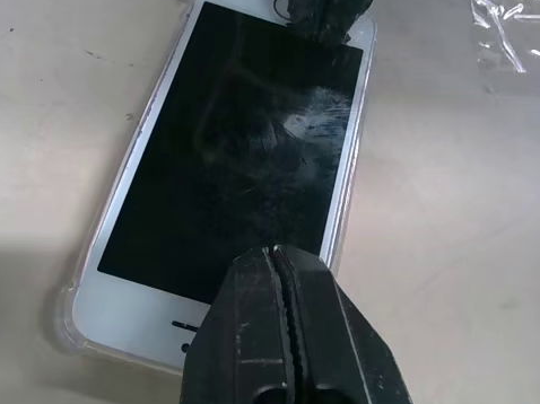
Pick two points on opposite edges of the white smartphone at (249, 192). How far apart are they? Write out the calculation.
Real span ≈ 5.8 cm
Edges: (133, 142), (340, 232)
Apparent span = sqrt((340 - 133)^2 + (232 - 142)^2) = 226 px
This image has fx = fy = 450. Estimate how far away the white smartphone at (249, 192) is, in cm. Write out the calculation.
Distance from the camera = focal length * real span / apparent span = 450 * 5.8 / 226 = 11.5 cm
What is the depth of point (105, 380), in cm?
9.2
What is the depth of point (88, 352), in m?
0.094
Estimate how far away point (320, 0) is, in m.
0.124
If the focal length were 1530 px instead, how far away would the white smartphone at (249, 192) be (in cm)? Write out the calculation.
Distance from the camera = focal length * real span / apparent span = 1530 * 5.8 / 226 = 39.3 cm
